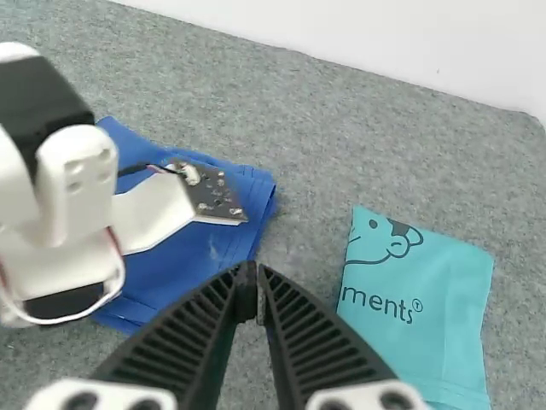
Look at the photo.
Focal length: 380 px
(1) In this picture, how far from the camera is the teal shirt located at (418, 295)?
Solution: approx. 34.3 cm
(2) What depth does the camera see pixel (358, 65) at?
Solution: approx. 54.8 cm
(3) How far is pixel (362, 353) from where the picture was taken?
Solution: approx. 8.8 cm
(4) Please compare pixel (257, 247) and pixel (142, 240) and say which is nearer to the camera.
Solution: pixel (142, 240)
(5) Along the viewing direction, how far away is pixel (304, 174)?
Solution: approx. 41.1 cm
